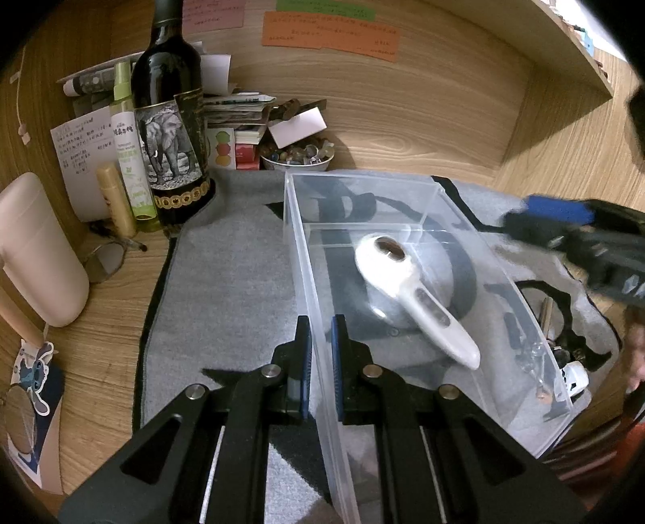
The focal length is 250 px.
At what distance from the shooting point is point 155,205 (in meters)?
0.21

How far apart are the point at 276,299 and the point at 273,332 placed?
0.03m

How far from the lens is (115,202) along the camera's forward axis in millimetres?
209

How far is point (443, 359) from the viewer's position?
180mm

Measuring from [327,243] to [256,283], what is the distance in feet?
0.28

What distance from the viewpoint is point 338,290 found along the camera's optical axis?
0.22 m

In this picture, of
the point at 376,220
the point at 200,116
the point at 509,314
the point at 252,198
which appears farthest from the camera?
the point at 252,198

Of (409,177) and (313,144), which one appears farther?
(409,177)

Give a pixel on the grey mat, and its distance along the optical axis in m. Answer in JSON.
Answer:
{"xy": [225, 281], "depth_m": 0.211}

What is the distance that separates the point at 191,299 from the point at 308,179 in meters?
0.15

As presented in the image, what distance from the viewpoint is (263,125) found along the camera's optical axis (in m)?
0.26

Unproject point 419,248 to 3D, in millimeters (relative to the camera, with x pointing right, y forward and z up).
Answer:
(110, 270, 15)

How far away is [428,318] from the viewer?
18.2 cm

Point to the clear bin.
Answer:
[432,189]

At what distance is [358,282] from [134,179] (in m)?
0.27

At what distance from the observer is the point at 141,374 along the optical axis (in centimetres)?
14.2

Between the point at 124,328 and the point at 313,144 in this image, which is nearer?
the point at 124,328

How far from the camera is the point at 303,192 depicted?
21.8 centimetres

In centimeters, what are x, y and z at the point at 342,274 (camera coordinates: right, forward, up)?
(1.8, 23.0, -1.3)
